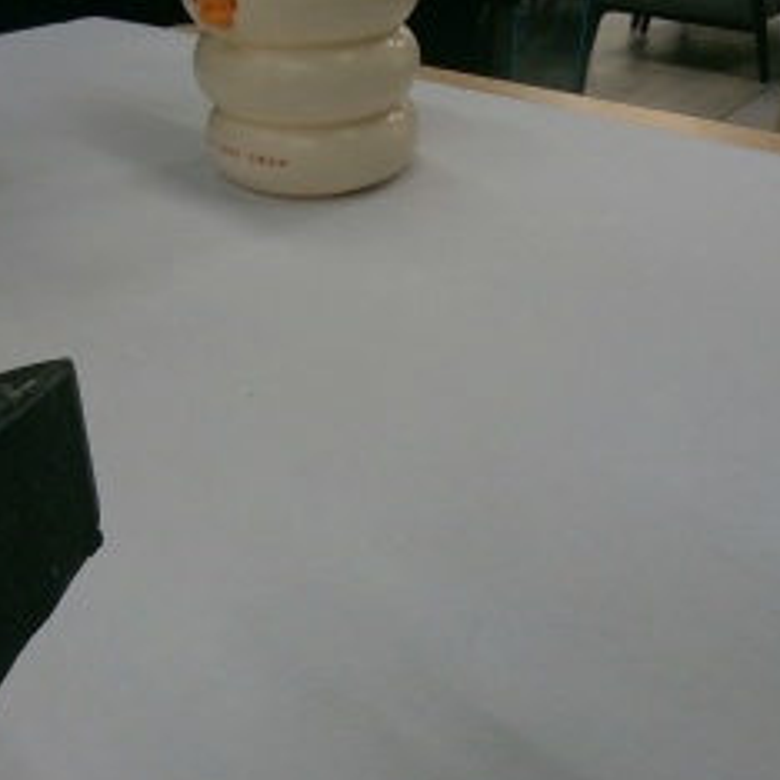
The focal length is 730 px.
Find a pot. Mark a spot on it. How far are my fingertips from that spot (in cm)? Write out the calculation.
Where the fingertips would meet: at (456, 438), depth ≈ 11.2 cm
Pot: at (311, 101), depth ≈ 30.2 cm
Forward = object depth − fingertip depth = 30.2 − 11.2 = 19.0 cm
Right of the fingertips ≈ -4.5 cm
Down from the fingertips ≈ -12.9 cm
Distance = √(forward² + right² + down²) = √(19.0² + (-4.5)² + (-12.9)²) = 23.4 cm
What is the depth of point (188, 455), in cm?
20.0
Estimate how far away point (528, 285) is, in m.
0.271
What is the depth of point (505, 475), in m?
0.193
